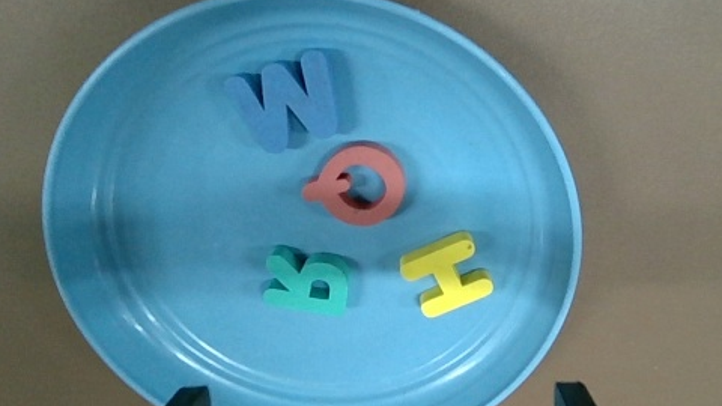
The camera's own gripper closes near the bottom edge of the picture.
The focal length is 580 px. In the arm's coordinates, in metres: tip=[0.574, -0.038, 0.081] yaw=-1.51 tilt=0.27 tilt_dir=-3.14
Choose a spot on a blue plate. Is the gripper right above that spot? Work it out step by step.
Blue plate: at (167, 203)
Spot straight below the gripper: (396, 252)
Gap right in the image ≈ -0.089 m
Gap up in the image ≈ 0.023 m
Image right, in the arm's axes = (cos(yaw), sin(yaw)) = (cos(-1.51), sin(-1.51)) = (0.061, -0.998)
Image up, in the arm's axes = (-sin(yaw), cos(yaw)) = (0.998, 0.061)
Move = gap right × image right + gap up × image up = -0.089 × (0.061, -0.998) + 0.023 × (0.998, 0.061) = (0.018, 0.090) m
Target = tip + move = (0.574, -0.038) + (0.018, 0.090) = (0.592, 0.052) m
Distance to move = √(0.018² + 0.090²) = 0.092 m
Lined up (within 0.02 m)? 0.092 ≥ 0.02, so no
